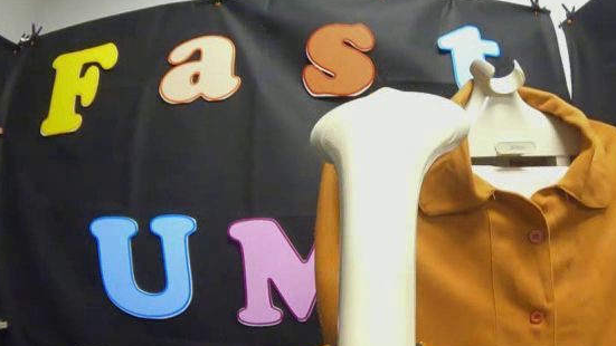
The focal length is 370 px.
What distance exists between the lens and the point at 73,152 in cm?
88.6

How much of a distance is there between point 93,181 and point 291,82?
24.44 inches

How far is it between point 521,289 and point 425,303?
9.6 cm

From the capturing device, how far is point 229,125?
922 mm

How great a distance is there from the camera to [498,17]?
100.0cm

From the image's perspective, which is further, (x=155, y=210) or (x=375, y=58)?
(x=375, y=58)

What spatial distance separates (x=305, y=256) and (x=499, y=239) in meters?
0.598

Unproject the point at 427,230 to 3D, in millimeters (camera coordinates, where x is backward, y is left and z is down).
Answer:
(-327, -112, 62)

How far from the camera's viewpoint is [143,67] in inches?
37.11

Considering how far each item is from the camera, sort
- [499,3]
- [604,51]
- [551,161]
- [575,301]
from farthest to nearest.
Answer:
[499,3], [604,51], [551,161], [575,301]

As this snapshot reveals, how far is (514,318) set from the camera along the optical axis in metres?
0.282

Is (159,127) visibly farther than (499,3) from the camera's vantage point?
No

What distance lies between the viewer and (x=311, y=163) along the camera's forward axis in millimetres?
896

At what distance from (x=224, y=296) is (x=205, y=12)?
3.011ft

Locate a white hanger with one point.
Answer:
[510,128]

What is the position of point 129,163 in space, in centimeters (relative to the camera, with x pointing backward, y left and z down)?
(-88.6, 47.6, -3.3)

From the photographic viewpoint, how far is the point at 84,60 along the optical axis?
93.2cm

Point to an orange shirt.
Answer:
(537, 274)

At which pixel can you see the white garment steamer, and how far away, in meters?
(379, 262), 0.125 meters

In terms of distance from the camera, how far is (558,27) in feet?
3.308
